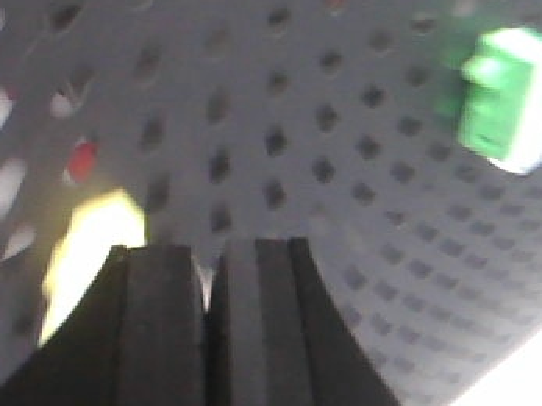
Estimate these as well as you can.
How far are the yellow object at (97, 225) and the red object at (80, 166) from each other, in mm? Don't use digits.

Fourteen millimetres.

